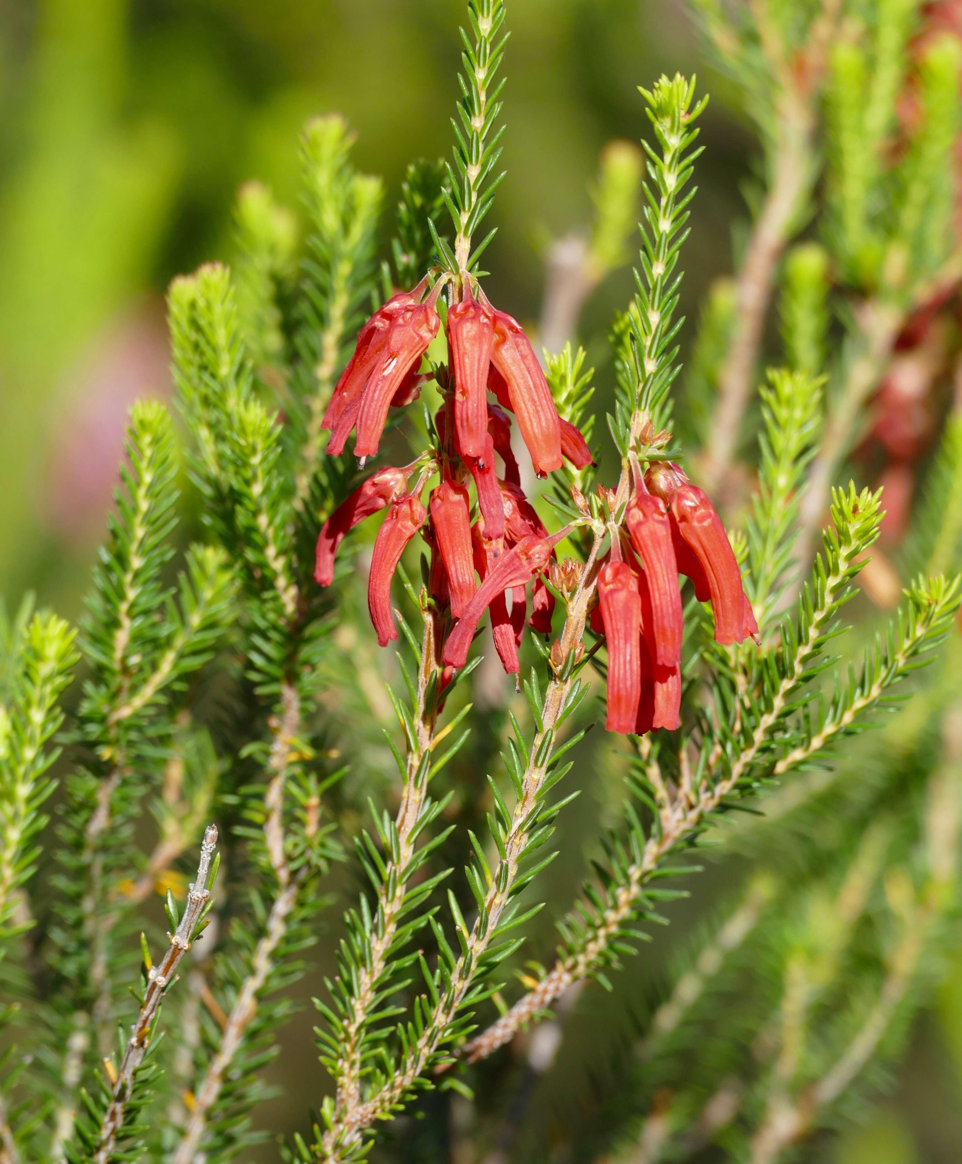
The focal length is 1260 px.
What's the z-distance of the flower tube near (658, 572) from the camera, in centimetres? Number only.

12.6

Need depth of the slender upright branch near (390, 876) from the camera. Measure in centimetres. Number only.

13.8

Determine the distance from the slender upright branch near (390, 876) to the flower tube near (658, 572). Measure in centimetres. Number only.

4.5

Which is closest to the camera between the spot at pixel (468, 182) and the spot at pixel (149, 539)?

spot at pixel (468, 182)

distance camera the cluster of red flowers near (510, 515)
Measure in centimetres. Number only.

13.4

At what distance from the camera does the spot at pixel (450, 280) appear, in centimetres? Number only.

13.1

